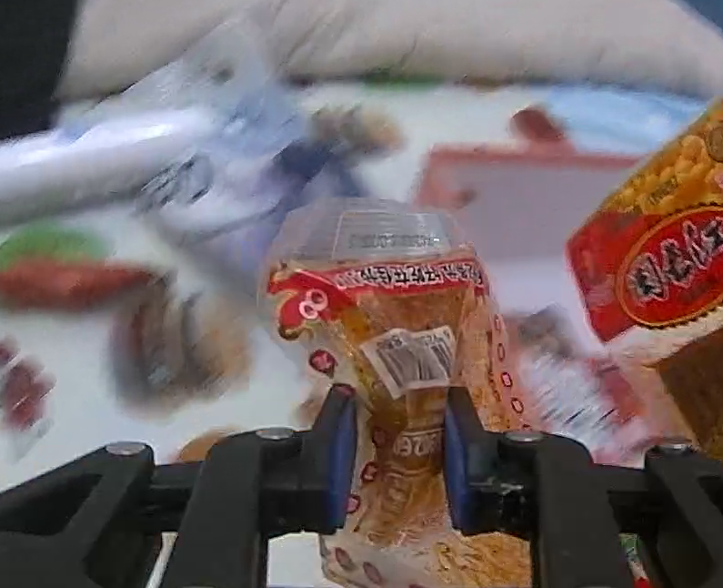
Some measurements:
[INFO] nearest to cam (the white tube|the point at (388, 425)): point at (388, 425)
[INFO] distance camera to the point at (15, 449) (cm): 37.9
